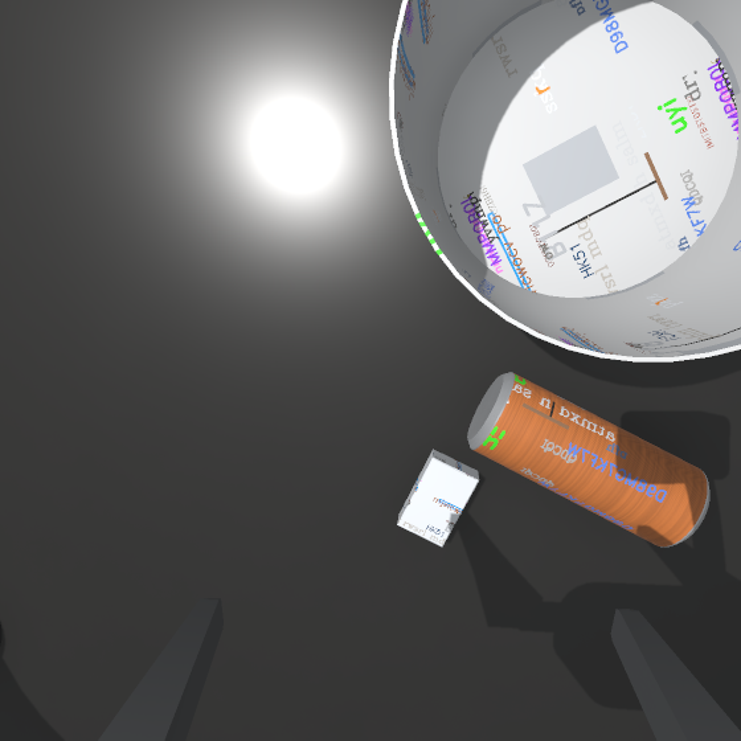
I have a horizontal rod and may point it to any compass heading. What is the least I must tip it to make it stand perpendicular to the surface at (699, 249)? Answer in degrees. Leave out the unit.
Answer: 14
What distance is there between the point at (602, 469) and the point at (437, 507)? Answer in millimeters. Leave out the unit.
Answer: 107
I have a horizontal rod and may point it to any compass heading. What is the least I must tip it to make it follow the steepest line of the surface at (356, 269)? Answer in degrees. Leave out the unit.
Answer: 0
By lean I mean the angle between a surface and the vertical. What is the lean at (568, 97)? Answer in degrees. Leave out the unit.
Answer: 90
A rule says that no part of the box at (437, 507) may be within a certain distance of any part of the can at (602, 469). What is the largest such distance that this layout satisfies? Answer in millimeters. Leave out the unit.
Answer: 20
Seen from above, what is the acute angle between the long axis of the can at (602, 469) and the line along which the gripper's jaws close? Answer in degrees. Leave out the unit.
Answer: 26
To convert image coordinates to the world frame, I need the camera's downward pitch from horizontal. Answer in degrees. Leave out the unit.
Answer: 77
